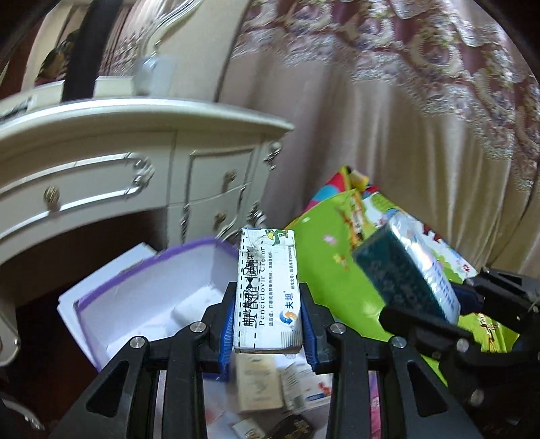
how far between the purple-rimmed white storage box at (149, 287) and the spot at (295, 157)
Answer:
670 mm
how far between the spot at (301, 400) and the white Penciclovir cream box at (267, 290)
Answer:
181 mm
how far between the spot at (314, 202) and the spot at (149, 182)
Answer:
314 mm
how far between the spot at (366, 106) and the spot at (352, 81)
Answer:
99 mm
Determine whether the white Penciclovir cream box at (267, 290) or the purple-rimmed white storage box at (149, 287) is closer to the camera.
Answer:
the white Penciclovir cream box
